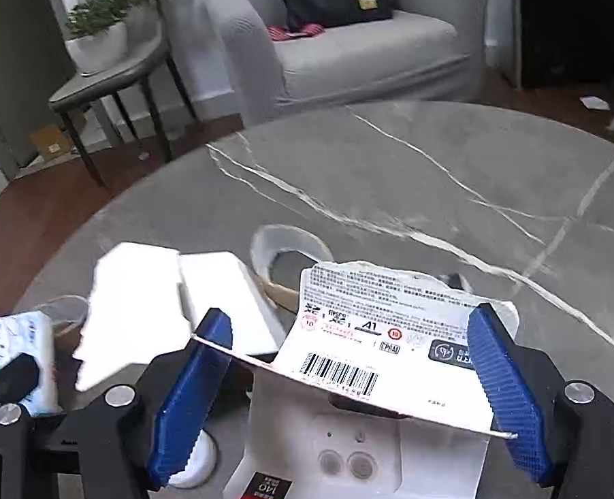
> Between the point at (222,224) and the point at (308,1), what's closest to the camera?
The point at (222,224)
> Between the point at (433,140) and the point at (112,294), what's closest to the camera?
The point at (112,294)
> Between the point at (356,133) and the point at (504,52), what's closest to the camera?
The point at (356,133)
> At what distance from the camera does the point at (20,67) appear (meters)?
~1.853 m
